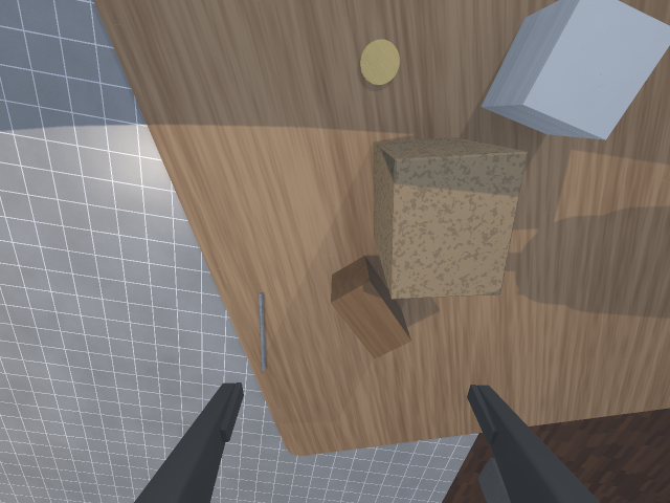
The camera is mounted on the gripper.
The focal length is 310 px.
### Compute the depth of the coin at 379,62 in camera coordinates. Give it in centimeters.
The camera is separated from the coin at 379,62 by 18.3 cm.

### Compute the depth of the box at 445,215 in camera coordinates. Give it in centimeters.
The camera is separated from the box at 445,215 by 13.3 cm.

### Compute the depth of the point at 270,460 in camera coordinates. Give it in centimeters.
The camera is separated from the point at 270,460 by 34.2 cm.

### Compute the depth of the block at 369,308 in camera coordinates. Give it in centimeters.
The camera is separated from the block at 369,308 by 20.8 cm.

